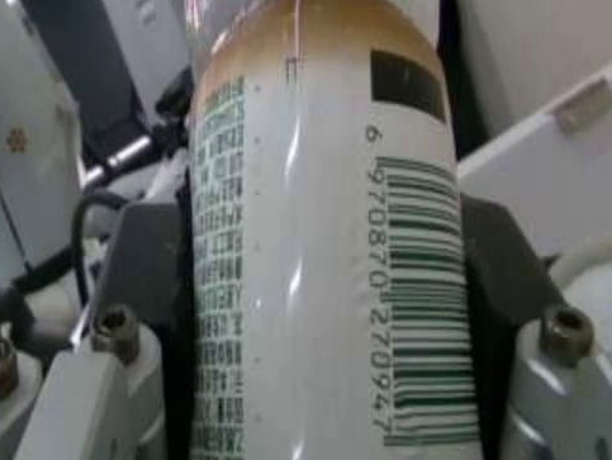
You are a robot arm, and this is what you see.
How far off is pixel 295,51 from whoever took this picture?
4.0 in.
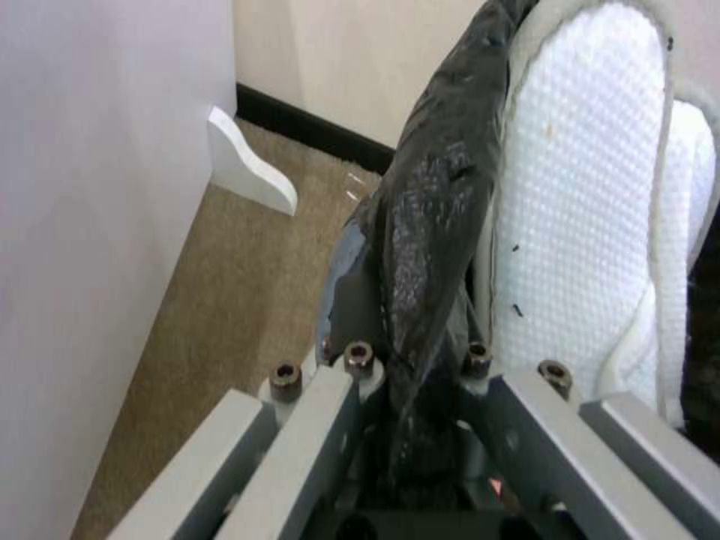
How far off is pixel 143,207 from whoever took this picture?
13.7 in.
